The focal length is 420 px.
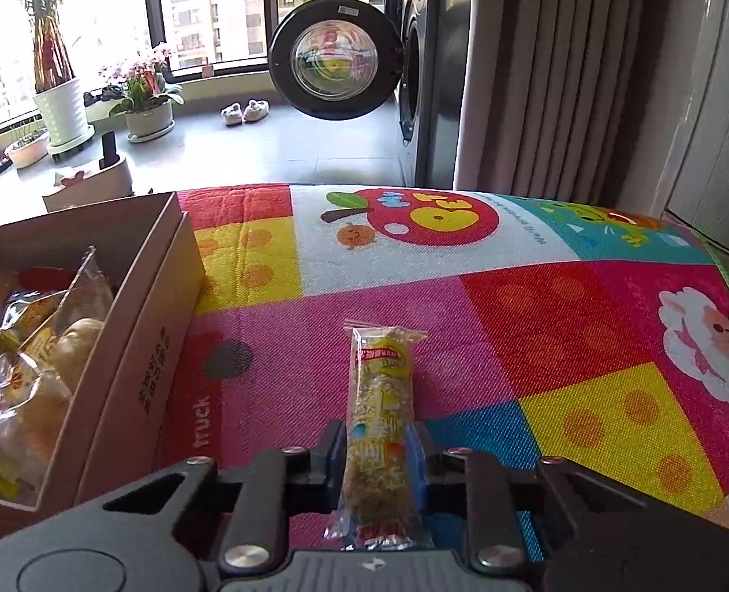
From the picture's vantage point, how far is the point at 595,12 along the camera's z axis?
0.489 m

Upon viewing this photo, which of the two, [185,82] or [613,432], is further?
[185,82]

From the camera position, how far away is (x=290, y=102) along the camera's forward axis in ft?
5.091

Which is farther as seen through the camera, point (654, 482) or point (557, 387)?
point (557, 387)

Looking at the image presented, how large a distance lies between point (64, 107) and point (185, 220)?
2422 mm

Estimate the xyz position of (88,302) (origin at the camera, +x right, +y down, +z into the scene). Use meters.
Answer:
(-0.128, 0.001, 0.170)

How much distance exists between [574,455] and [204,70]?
104.97 inches

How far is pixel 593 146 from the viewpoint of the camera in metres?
0.646

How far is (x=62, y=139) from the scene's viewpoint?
189.9 centimetres

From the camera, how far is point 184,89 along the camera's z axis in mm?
2173

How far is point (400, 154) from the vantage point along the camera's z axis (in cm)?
155.2

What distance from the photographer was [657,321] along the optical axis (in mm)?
248

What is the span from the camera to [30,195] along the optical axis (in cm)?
164.6

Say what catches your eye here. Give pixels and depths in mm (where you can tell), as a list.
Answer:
- colourful play mat [542, 332]: 243 mm
- open cardboard box [149, 343]: 186 mm
- long clear-wrapped snack bar [380, 424]

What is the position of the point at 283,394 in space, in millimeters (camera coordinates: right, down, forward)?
(-42, 50, 214)

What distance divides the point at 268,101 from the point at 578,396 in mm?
2417

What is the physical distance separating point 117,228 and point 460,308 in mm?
225

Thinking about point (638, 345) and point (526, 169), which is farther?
point (526, 169)
